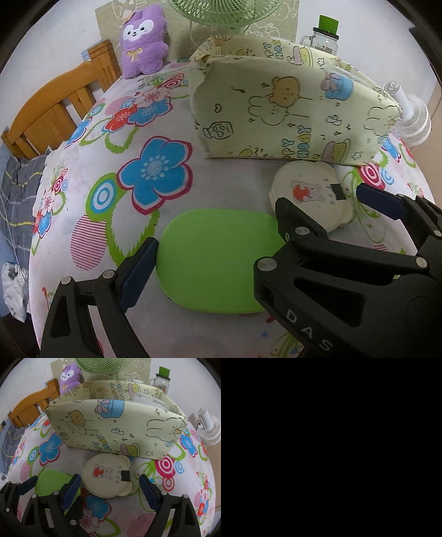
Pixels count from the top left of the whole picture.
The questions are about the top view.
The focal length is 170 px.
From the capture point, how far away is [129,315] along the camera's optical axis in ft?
0.307

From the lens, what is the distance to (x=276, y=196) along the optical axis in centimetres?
13.4

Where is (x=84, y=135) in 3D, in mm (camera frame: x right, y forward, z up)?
(-245, 212, 101)

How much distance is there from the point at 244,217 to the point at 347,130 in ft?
0.387

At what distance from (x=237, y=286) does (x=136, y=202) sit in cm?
11.6

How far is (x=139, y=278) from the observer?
0.078 metres

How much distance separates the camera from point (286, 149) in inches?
5.61

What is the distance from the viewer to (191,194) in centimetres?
14.7

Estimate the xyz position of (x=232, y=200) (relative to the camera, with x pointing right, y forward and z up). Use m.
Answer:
(0.008, 0.143, -0.007)

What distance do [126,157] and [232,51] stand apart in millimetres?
199

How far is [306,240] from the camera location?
2.61 inches

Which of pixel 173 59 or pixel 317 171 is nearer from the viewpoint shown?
pixel 317 171

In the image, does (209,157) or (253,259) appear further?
(209,157)

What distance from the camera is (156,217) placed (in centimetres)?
13.7

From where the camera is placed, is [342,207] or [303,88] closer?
[303,88]

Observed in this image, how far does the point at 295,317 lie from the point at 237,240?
0.068 metres

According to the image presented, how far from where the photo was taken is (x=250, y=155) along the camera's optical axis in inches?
6.07
